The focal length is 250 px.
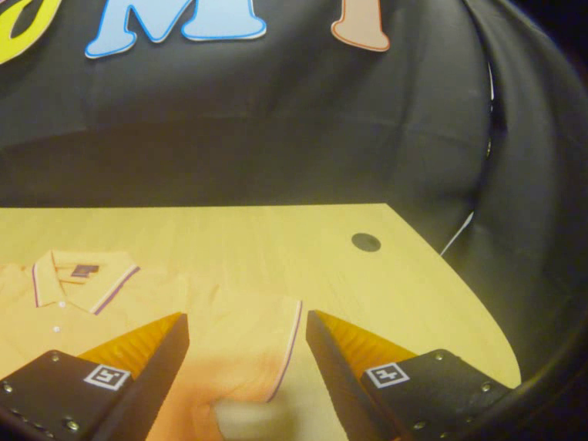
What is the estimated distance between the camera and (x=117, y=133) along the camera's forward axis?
13.19 inches

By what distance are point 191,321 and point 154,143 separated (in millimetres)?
346

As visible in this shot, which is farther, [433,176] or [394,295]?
[433,176]

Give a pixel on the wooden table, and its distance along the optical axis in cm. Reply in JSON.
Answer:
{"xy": [246, 242], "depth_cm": 37.8}

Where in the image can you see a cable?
[468,221]

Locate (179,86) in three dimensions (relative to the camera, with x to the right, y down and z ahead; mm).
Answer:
(-183, -260, 327)

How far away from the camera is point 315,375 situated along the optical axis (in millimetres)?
203

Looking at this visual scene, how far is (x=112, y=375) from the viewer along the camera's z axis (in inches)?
2.12

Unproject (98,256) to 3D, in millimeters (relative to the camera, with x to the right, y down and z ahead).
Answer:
(-277, 64, 268)

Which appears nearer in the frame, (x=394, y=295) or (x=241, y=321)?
(x=241, y=321)

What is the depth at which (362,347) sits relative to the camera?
107 mm

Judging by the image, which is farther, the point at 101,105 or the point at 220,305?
the point at 101,105

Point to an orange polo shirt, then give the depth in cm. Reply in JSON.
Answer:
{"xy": [62, 319], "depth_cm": 16.6}

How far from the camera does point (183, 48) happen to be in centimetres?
28.6

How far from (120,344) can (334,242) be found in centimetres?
35.6

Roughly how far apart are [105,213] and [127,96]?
0.860ft

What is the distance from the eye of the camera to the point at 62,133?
0.29 meters

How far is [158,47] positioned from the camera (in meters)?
0.27

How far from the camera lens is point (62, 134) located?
288mm

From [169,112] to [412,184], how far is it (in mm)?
547
